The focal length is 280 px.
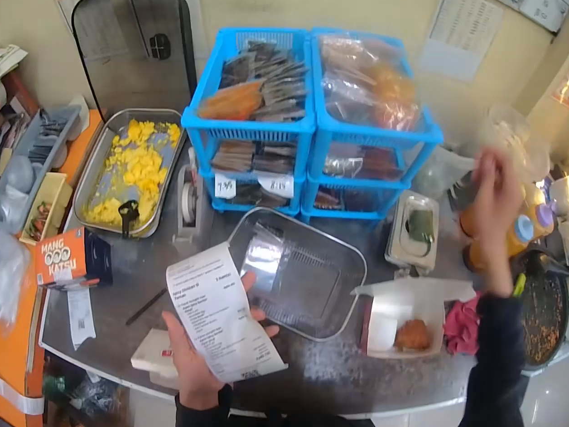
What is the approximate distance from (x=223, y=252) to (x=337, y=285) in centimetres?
37.0

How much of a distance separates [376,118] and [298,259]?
13.63 inches

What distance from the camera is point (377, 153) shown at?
1.781ft

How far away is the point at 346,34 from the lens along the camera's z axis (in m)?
0.456

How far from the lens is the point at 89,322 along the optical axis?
520 mm

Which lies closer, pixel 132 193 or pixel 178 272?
pixel 178 272

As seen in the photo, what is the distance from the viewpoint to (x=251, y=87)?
1.250 feet

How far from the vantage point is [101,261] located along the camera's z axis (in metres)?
0.546

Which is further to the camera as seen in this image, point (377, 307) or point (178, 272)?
point (377, 307)

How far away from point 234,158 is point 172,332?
364 millimetres

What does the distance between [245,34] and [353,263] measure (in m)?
0.569

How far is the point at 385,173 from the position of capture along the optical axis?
499 mm

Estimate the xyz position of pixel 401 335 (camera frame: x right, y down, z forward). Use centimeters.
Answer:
(25.1, 26.6, 52.5)

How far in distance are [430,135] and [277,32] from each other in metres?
0.382

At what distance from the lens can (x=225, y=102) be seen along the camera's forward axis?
362 millimetres

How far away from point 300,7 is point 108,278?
2.727ft

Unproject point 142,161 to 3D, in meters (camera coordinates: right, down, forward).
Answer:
(-0.387, -0.138, 0.682)

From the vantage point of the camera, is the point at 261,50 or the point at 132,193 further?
the point at 132,193

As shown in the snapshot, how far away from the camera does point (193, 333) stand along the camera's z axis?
0.272 m

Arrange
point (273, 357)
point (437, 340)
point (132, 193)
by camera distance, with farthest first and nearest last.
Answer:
1. point (132, 193)
2. point (437, 340)
3. point (273, 357)

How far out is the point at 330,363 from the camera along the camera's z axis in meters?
0.534

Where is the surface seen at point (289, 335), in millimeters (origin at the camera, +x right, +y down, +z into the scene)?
(13, 261, 557)

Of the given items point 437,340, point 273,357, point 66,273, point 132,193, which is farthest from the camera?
point 132,193
